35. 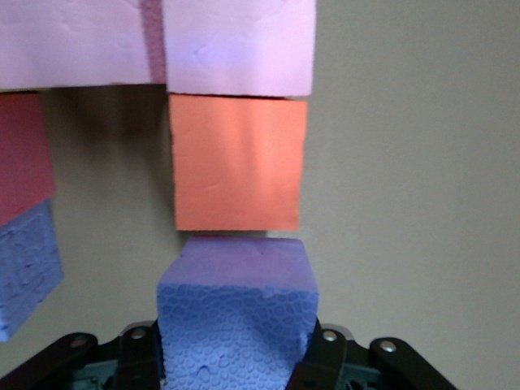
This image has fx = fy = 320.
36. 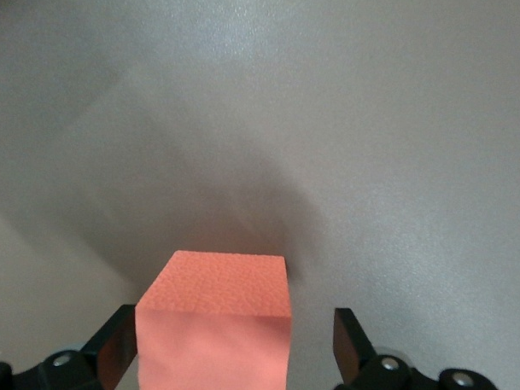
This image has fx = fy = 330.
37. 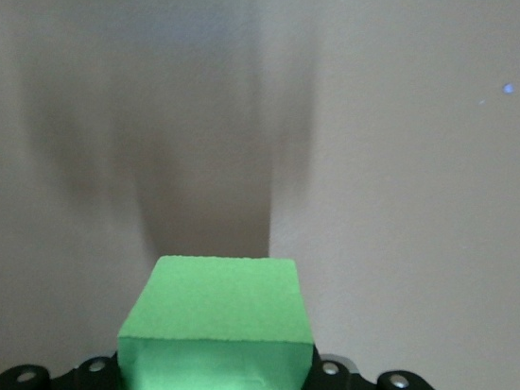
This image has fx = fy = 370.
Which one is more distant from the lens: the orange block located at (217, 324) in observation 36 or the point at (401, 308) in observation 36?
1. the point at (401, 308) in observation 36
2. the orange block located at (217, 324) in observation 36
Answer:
1.
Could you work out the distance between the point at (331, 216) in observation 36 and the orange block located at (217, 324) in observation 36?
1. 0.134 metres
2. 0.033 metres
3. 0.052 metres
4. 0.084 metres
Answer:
4.
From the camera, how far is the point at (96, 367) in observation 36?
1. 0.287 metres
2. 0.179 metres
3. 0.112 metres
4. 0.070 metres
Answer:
3.
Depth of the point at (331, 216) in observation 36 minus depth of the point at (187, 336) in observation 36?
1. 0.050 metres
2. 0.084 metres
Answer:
1.
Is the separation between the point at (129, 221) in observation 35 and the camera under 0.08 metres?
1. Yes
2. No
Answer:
2.
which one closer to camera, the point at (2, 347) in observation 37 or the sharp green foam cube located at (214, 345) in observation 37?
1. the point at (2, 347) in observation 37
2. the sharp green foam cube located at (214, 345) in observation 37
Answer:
2.
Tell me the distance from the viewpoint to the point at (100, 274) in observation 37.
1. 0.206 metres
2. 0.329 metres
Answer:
1.
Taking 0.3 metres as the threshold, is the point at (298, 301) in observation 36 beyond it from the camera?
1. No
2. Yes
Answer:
1.
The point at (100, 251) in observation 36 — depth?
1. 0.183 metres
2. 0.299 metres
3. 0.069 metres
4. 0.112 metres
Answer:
1.
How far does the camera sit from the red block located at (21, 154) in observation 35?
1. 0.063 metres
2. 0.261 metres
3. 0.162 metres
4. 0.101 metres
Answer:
3.
